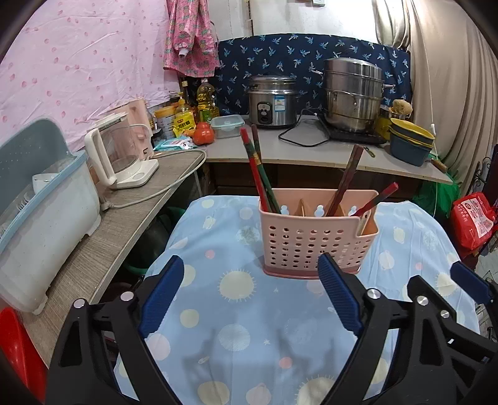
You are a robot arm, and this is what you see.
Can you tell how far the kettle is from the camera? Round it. ~56 centimetres
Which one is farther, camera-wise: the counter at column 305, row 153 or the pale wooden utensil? the counter
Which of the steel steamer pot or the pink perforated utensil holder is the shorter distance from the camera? the pink perforated utensil holder
